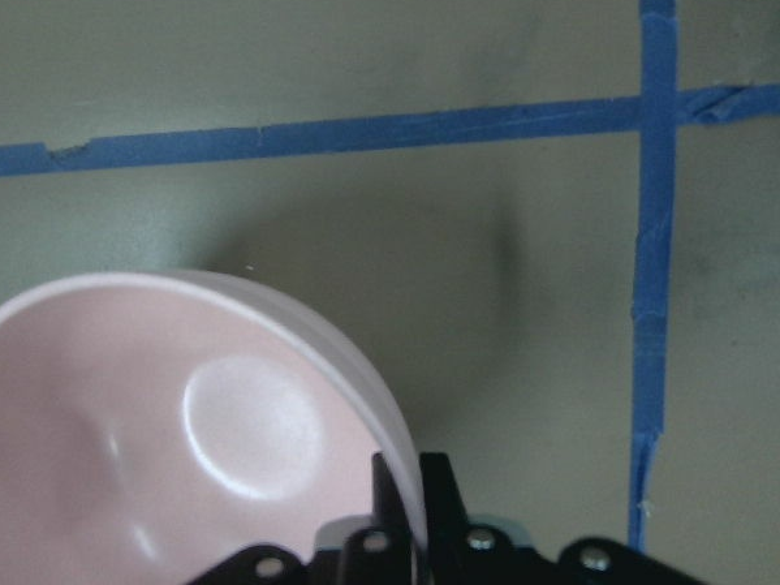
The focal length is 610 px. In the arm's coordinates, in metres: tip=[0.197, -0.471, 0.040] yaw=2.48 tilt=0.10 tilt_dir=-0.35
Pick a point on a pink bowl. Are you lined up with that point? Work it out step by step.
Pink bowl: at (147, 425)
Going straight down, the gripper lands at: (414, 431)
Offset right in the picture: about -0.085 m
Offset up in the picture: about 0.007 m
Picture right, in the arm's axes = (cos(yaw), sin(yaw)) = (cos(2.48), sin(2.48)) = (-0.789, 0.614)
Picture up, in the arm's axes = (-sin(yaw), cos(yaw)) = (-0.614, -0.789)
Move = offset right * picture right + offset up * picture up = -0.085 * (-0.789, 0.614) + 0.007 * (-0.614, -0.789) = (0.063, -0.058) m
Goal = tip + move = (0.197, -0.471) + (0.063, -0.058) = (0.260, -0.529) m
Distance to move = sqrt(0.063^2 + (-0.058)^2) = 0.086 m
Lined up (within 0.02 m)? 0.086 >= 0.02, so no
